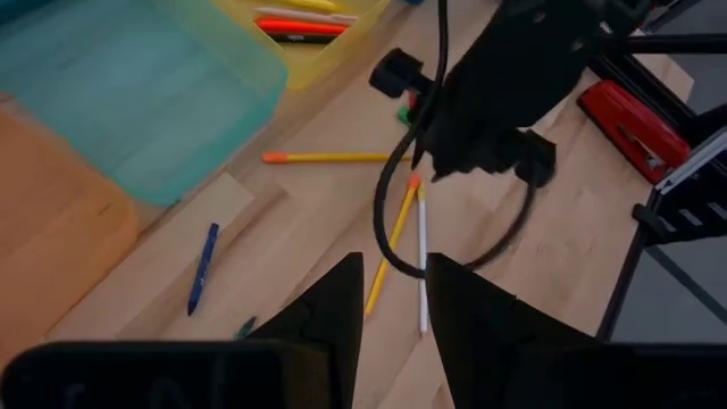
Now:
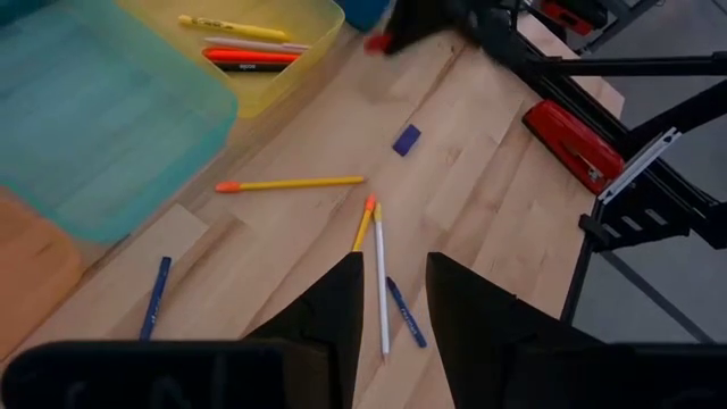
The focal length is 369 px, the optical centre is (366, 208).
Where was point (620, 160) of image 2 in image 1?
[686, 147]
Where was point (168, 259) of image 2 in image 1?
[216, 226]
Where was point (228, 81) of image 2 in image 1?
[279, 50]
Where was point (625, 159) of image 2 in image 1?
[691, 146]
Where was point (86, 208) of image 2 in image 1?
[143, 172]
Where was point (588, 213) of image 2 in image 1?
[644, 202]
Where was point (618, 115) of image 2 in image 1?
[685, 98]
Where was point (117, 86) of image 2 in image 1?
[172, 55]
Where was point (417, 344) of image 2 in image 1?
hidden
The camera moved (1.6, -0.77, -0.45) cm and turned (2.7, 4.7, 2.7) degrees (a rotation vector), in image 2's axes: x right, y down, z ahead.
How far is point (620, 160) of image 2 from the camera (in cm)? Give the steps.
Match in image 1: (686, 147)
Lens distortion: small
Without the rotation = (686, 147) rotated by (-2.7, -4.7, -2.7) degrees = (632, 155)
Disparity in x = 632 - 620 = 12 px
Pixels from centre = 632 - 366 = 266 px
Depth = (focal length * move right - pixels from centre * move ahead) / disparity = (369 * 1.6 - 266 * (-0.45)) / 12 = (590.4 - (-119.7)) / 12 = 710.1 / 12 = 59.2 cm
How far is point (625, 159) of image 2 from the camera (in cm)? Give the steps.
Match in image 1: (691, 146)
Lens distortion: small
Without the rotation = (691, 146) rotated by (-2.7, -4.7, -2.7) degrees = (636, 154)
Disparity in x = 636 - 625 = 11 px
Pixels from centre = 636 - 366 = 270 px
Depth = (focal length * move right - pixels from centre * move ahead) / disparity = (369 * 1.6 - 270 * (-0.45)) / 11 = (590.4 - (-121.5)) / 11 = 711.9 / 11 = 64.7 cm
